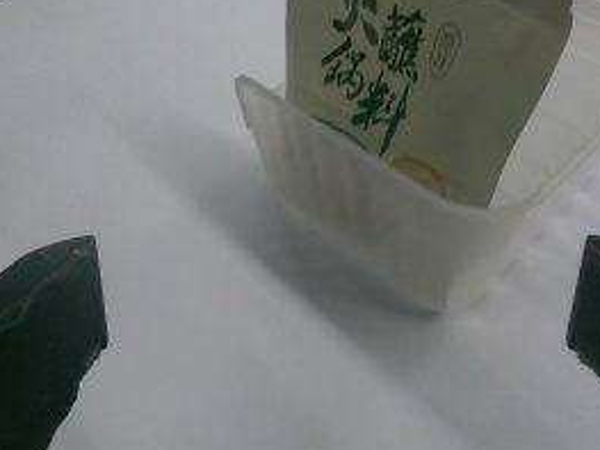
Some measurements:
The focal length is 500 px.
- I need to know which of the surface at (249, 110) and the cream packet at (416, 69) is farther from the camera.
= surface at (249, 110)
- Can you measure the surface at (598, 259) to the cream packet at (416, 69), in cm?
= 10.7
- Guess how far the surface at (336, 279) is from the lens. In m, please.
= 0.246
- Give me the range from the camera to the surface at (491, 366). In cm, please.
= 21.5
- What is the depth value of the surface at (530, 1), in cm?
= 13.2
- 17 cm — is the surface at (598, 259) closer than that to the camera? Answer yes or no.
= yes
